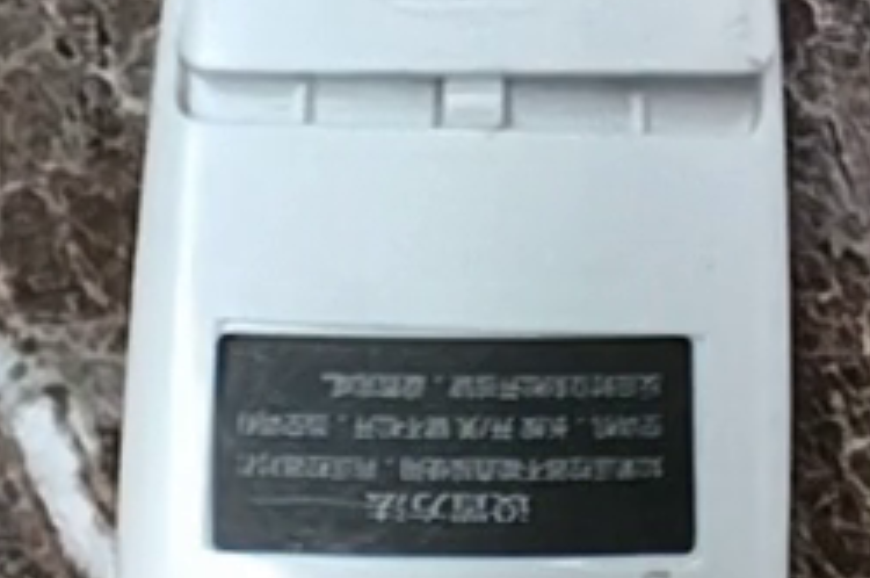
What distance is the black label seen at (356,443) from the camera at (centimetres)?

8.8 cm, roughly.

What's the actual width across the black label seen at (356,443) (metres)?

roughly 0.017 m

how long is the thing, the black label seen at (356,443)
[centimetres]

Looks like 3.7 cm.

